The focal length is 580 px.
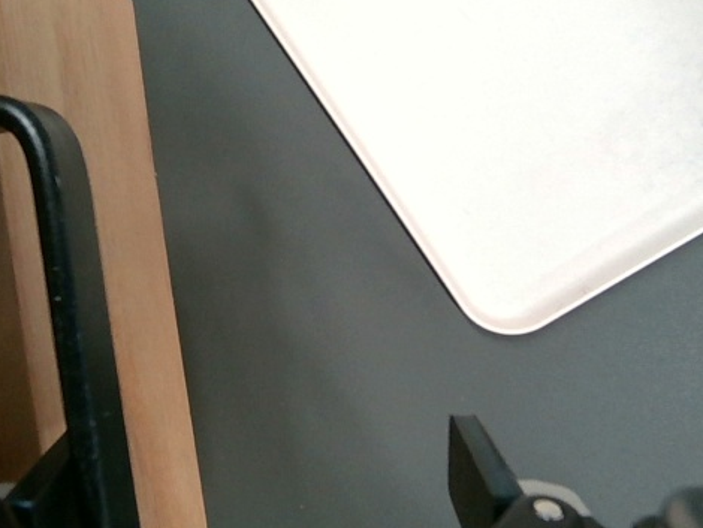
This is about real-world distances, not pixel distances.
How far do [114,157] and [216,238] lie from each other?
0.189m

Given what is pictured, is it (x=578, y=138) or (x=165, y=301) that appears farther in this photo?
(x=578, y=138)

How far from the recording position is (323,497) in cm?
41.7

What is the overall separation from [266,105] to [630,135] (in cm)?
22.9

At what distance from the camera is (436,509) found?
0.404 meters

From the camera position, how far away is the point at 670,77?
1.122 feet

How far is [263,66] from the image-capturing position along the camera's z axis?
0.383m

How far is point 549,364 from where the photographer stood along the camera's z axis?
0.378 m

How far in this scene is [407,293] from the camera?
387 millimetres

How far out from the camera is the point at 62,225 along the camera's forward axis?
11.8cm

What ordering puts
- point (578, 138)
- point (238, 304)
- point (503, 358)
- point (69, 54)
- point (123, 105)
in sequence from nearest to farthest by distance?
1. point (69, 54)
2. point (123, 105)
3. point (578, 138)
4. point (503, 358)
5. point (238, 304)

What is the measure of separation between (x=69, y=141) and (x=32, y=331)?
0.059 m

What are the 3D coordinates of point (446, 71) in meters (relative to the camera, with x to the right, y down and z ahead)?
(0.060, -0.122, 0.362)

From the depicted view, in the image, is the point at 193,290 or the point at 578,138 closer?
the point at 578,138

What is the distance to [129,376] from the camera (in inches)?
8.05

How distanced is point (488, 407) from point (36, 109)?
1.096ft

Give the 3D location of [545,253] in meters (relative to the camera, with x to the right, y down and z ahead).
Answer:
(0.119, -0.007, 0.367)

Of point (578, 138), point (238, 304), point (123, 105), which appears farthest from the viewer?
point (238, 304)

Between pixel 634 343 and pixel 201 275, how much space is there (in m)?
0.287

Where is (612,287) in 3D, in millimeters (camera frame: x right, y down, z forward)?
(159, 14, 365)

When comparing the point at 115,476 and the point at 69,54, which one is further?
the point at 69,54

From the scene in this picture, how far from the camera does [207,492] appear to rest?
0.433 metres

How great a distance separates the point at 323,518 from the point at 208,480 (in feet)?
0.293
